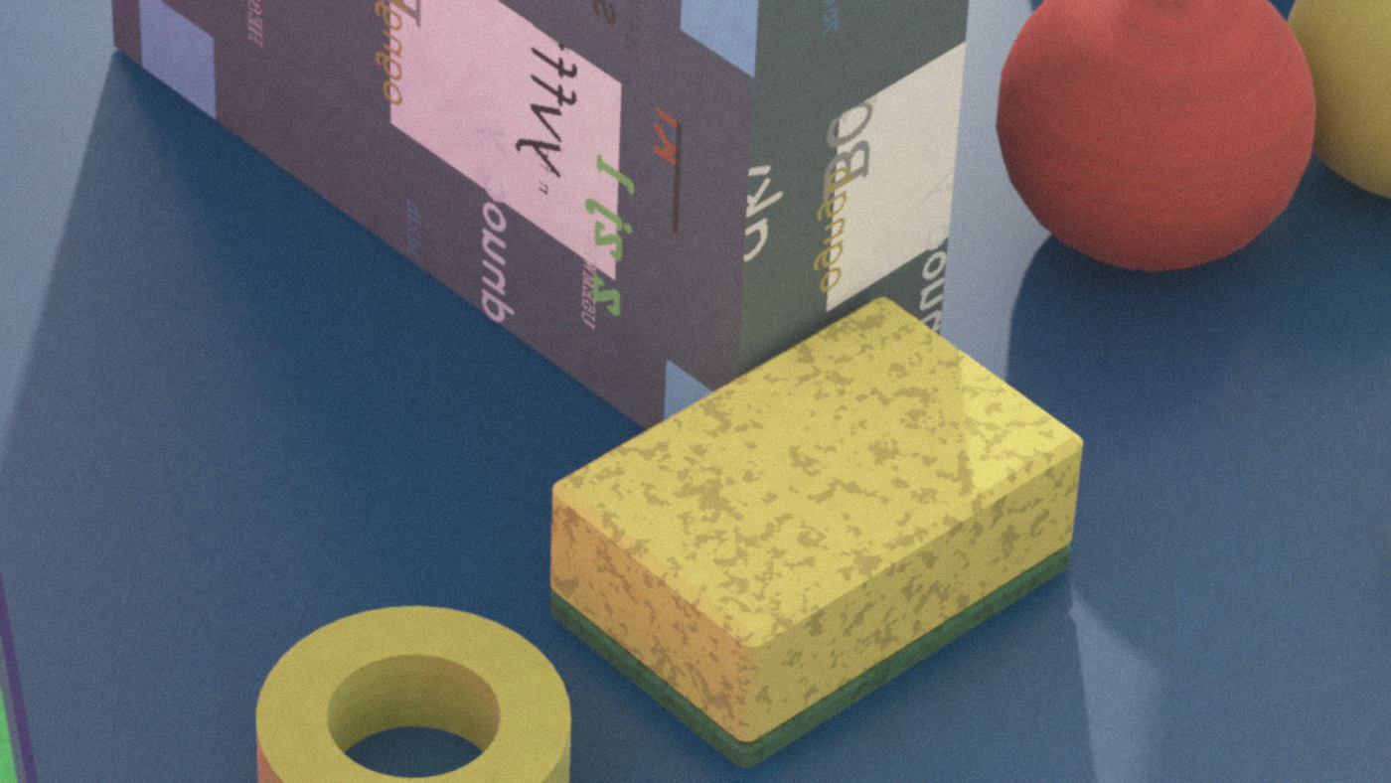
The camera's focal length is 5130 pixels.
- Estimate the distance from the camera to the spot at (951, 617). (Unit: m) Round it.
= 0.98
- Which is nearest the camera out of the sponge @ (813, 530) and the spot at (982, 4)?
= sponge @ (813, 530)
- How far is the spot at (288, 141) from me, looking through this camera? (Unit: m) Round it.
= 1.08
